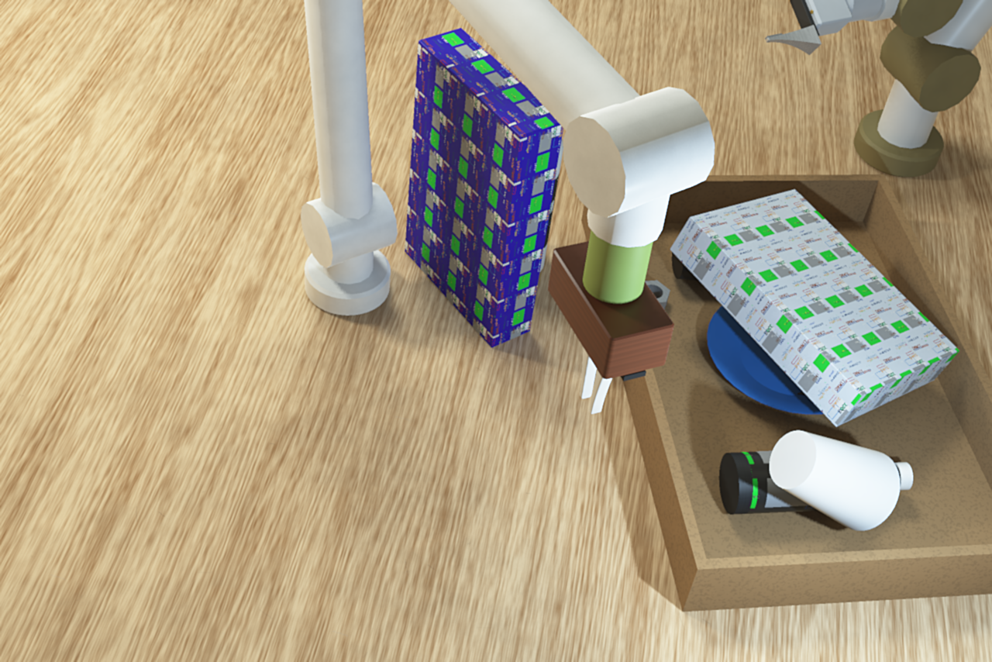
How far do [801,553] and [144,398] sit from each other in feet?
2.398

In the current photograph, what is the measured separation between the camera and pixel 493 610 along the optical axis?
1.321 metres

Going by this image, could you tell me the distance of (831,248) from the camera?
1580mm

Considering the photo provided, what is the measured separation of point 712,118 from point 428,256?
55.6cm

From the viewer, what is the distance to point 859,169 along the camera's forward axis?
1.891m

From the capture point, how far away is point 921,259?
5.407 ft

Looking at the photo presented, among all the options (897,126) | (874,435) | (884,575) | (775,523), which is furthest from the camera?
(897,126)

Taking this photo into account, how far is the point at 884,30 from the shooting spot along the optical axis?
216.1 cm

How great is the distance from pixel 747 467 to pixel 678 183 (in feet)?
1.586

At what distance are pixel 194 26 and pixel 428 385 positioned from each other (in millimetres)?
782

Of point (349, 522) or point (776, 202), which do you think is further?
point (776, 202)

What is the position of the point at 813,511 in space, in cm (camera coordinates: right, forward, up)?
(34.5, 144.5, -19.6)

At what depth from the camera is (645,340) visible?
107.8cm

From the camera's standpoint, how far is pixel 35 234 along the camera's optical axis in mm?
1633

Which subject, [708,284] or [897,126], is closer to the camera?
[708,284]

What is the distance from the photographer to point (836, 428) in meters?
1.533

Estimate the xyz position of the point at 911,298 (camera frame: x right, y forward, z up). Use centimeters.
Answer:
(52.2, 166.9, 4.0)
